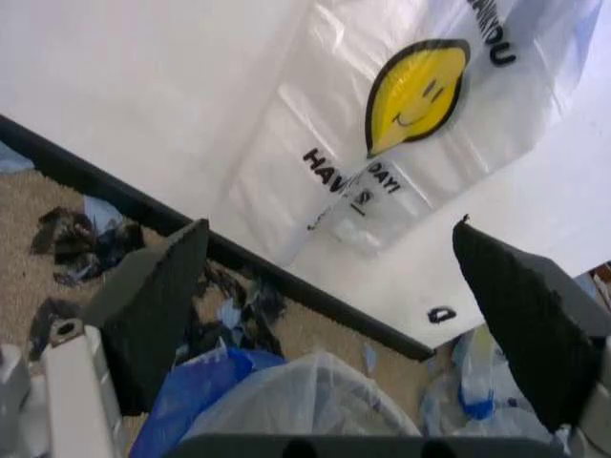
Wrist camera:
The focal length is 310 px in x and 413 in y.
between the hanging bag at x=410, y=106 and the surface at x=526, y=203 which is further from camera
the surface at x=526, y=203

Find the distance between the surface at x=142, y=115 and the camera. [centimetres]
It's roughly 37.4 cm from the lens.

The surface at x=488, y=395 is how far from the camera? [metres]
Roughly 0.678 m from the viewpoint.

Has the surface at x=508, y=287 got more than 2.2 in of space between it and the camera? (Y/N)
Y

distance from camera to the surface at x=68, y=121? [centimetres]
The camera is 37.9 cm from the surface at x=68, y=121.

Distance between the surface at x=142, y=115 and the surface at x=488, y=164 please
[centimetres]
I get 42.4 cm.

